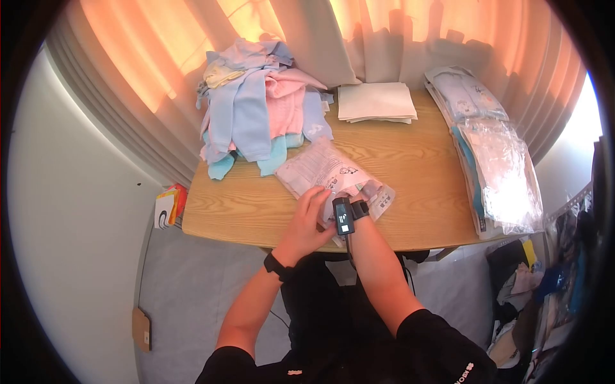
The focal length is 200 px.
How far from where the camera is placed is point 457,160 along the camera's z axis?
45.9 centimetres

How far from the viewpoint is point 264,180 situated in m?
0.564

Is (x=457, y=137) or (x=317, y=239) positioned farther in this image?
(x=457, y=137)

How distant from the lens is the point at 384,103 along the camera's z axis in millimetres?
579

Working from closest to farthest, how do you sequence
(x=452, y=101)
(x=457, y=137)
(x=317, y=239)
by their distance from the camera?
(x=317, y=239), (x=457, y=137), (x=452, y=101)

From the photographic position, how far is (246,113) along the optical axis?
1.622 feet

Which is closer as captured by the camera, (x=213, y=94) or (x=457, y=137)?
(x=457, y=137)

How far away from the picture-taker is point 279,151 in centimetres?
58.8

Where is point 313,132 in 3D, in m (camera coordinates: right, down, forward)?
(0.009, -0.166, 0.607)

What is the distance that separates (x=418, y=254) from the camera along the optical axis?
59.1 cm

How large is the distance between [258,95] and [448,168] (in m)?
0.567

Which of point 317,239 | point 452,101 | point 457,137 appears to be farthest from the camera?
point 452,101

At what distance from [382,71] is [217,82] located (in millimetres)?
578

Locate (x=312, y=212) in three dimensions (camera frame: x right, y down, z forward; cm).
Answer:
(0.4, 5.4, 38.4)

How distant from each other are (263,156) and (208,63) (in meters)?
0.481

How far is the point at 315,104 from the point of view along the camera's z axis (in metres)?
0.606

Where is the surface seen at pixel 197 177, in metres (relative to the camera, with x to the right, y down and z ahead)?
(-0.415, -0.029, 0.637)

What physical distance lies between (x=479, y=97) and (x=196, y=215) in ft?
3.433

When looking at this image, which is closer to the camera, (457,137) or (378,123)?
(457,137)

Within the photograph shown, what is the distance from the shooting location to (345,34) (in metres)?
0.471

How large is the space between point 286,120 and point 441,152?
0.480 m

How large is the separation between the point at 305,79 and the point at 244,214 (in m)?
0.450

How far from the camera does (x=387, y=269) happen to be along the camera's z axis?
0.322 m
